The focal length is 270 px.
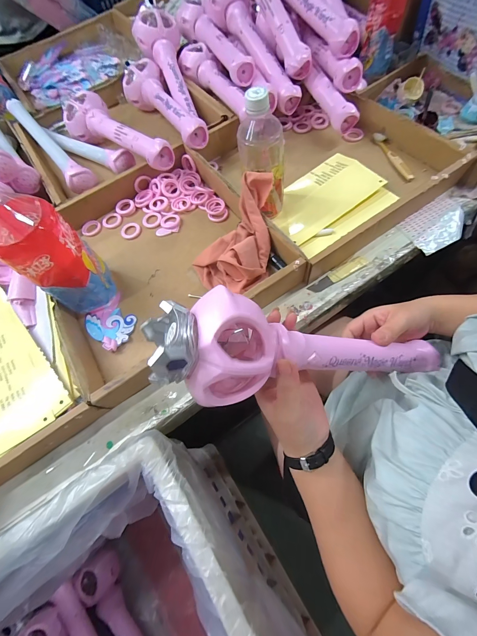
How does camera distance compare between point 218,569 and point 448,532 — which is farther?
point 218,569

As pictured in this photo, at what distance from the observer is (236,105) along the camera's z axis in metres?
0.541

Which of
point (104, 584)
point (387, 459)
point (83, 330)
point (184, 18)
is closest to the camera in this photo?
point (387, 459)

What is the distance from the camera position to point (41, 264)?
33.8 centimetres

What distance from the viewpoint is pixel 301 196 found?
49.7cm

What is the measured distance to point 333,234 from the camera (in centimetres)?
46.5

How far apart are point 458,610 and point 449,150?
23.66 inches

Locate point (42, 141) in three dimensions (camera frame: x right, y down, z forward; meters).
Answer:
(-0.424, -0.380, 0.590)

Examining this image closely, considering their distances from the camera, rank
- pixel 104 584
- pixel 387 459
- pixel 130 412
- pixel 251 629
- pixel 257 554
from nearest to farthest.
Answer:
pixel 387 459 → pixel 251 629 → pixel 130 412 → pixel 257 554 → pixel 104 584

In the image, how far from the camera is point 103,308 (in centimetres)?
45.8

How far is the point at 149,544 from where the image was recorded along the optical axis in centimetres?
65.2

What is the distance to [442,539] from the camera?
0.180 m

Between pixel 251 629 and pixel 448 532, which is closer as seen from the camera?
pixel 448 532

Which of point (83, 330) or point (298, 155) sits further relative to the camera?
point (298, 155)

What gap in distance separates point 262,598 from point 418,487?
0.884 feet

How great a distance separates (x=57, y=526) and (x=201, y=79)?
0.838m

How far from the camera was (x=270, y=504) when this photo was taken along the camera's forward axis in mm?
865

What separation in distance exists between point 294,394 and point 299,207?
367mm

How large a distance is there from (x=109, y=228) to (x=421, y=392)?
0.563m

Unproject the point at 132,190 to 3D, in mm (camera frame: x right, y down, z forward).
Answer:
(-209, -254, 542)

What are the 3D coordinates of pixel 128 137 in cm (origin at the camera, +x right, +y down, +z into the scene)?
(-20.6, -33.9, 51.3)

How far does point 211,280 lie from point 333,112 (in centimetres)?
40.2

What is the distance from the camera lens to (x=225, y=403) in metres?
0.230
